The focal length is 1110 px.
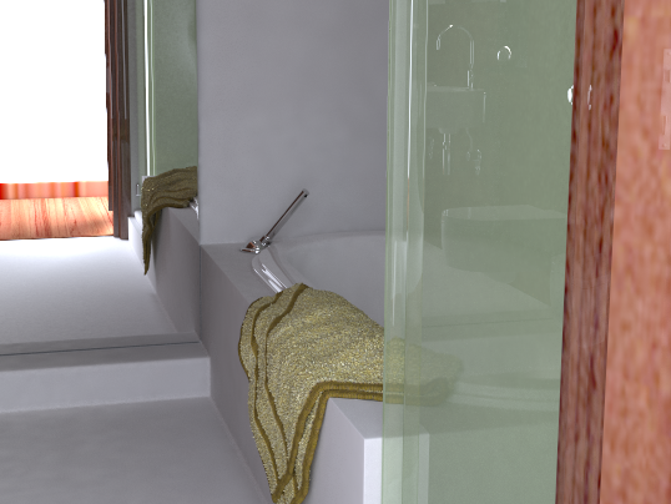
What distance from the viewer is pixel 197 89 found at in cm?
346

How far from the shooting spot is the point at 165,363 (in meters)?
3.44

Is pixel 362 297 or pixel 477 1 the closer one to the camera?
pixel 477 1

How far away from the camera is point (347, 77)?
3.61 m

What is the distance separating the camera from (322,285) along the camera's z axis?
3496mm

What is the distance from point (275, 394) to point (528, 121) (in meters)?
1.20

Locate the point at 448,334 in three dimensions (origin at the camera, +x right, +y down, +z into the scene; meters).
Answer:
(0.17, 0.12, 1.68)

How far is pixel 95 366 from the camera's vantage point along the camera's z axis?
339 centimetres

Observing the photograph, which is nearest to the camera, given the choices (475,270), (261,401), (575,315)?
(575,315)

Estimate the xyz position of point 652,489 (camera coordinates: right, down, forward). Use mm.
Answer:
(258, 193, 916)

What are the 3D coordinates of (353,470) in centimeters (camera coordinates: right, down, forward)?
(3, 39, 199)

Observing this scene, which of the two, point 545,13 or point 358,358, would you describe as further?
point 358,358

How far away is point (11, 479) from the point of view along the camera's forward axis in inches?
112

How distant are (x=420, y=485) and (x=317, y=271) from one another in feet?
5.55

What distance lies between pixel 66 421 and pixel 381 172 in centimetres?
129

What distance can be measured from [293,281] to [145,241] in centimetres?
77

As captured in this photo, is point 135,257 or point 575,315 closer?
point 575,315

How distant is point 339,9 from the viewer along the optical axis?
3562mm

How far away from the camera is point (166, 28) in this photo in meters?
3.40

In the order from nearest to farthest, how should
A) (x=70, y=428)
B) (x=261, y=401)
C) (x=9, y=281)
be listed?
(x=261, y=401), (x=70, y=428), (x=9, y=281)

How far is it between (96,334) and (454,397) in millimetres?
2082

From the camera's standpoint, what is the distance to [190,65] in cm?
344

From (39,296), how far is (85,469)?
741mm
